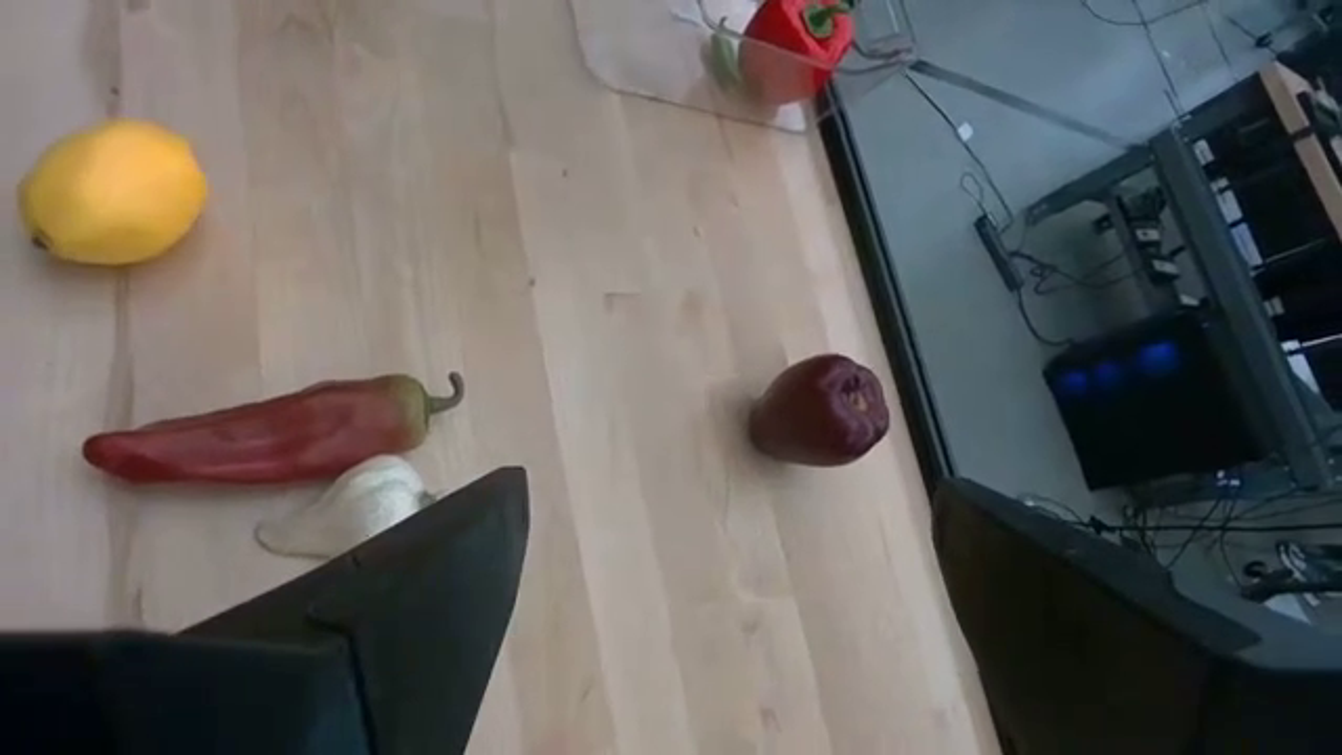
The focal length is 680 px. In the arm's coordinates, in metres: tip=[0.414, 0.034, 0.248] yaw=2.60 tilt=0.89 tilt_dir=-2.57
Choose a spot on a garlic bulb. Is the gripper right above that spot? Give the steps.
Garlic bulb: pixel (374, 493)
Spot straight below the gripper: (437, 611)
Gap right in the image: about -0.040 m
Gap up in the image: about 0.041 m
Image right, in the arm's axes = (cos(yaw), sin(yaw)) = (cos(2.60), sin(2.60)) = (-0.857, 0.516)
Image up, in the arm's axes = (-sin(yaw), cos(yaw)) = (-0.516, -0.857)
Move = gap right * image right + gap up * image up = -0.040 * (-0.857, 0.516) + 0.041 * (-0.516, -0.857) = (0.013, -0.056) m
New position = tip + move = (0.414, 0.034) + (0.013, -0.056) = (0.427, -0.022) m
Distance to move = sqrt(0.013^2 + (-0.056)^2) = 0.057 m
Lined up (within 0.02 m)? 0.057 >= 0.02, so no
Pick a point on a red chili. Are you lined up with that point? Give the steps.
Red chili: pixel (290, 439)
Spot straight below the gripper: (437, 611)
Gap right in the image: about -0.075 m
Gap up in the image: about 0.061 m
Image right, in the arm's axes = (cos(yaw), sin(yaw)) = (cos(2.60), sin(2.60)) = (-0.857, 0.516)
Image up, in the arm's axes = (-sin(yaw), cos(yaw)) = (-0.516, -0.857)
Move = gap right * image right + gap up * image up = -0.075 * (-0.857, 0.516) + 0.061 * (-0.516, -0.857) = (0.033, -0.091) m
New position = tip + move = (0.414, 0.034) + (0.033, -0.091) = (0.447, -0.057) m
Distance to move = sqrt(0.033^2 + (-0.091)^2) = 0.097 m
Lined up (within 0.02 m)? 0.097 >= 0.02, so no
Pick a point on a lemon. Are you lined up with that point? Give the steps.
Lemon: pixel (114, 189)
Spot straight below the gripper: (437, 611)
Gap right in the image: about -0.153 m
Gap up in the image: about 0.144 m
Image right, in the arm's axes = (cos(yaw), sin(yaw)) = (cos(2.60), sin(2.60)) = (-0.857, 0.516)
Image up, in the arm's axes = (-sin(yaw), cos(yaw)) = (-0.516, -0.857)
Move = gap right * image right + gap up * image up = -0.153 * (-0.857, 0.516) + 0.144 * (-0.516, -0.857) = (0.057, -0.202) m
New position = tip + move = (0.414, 0.034) + (0.057, -0.202) = (0.471, -0.168) m
Distance to move = sqrt(0.057^2 + (-0.202)^2) = 0.210 m
Lined up (within 0.02 m)? 0.210 >= 0.02, so no
